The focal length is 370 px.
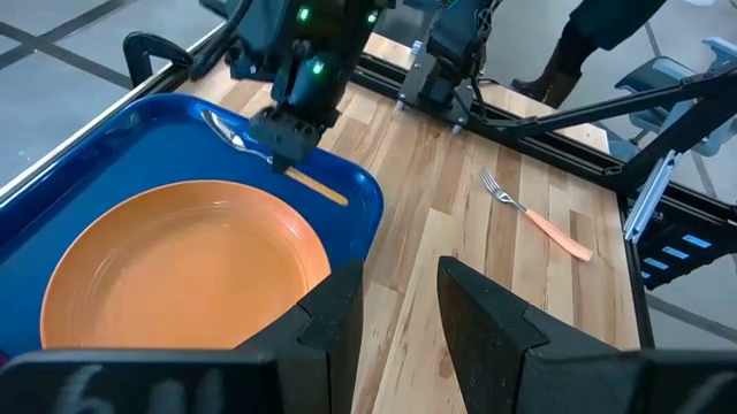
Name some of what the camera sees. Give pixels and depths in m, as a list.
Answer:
- fork (539, 220): 0.570 m
- plate (184, 265): 0.391 m

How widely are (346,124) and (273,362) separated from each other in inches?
22.82

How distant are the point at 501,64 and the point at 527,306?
8.425ft

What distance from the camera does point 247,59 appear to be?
334 millimetres

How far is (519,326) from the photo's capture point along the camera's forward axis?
0.215 ft

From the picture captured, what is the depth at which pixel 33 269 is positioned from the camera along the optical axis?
35.7cm

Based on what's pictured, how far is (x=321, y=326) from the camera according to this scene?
0.07 metres

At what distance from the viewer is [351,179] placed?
519 millimetres

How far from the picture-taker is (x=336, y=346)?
2.50 inches

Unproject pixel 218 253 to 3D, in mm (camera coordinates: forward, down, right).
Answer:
(408, 48, -168)

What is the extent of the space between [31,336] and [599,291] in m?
0.65

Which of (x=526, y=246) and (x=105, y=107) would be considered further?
(x=105, y=107)

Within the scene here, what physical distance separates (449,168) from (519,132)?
15.4 cm

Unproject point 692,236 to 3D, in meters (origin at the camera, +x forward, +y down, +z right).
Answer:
(0.671, 0.048, 0.585)

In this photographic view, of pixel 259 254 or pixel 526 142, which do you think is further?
pixel 526 142

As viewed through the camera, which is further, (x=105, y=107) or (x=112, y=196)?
(x=105, y=107)

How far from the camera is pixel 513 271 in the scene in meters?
0.51

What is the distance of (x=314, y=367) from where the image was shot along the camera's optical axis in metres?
0.05
